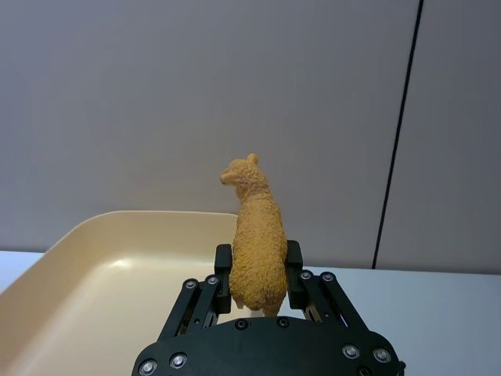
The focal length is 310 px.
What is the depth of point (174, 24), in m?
0.30
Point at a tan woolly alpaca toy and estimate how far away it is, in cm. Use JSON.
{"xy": [257, 236], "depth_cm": 16.1}
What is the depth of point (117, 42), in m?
0.32
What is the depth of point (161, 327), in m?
0.36
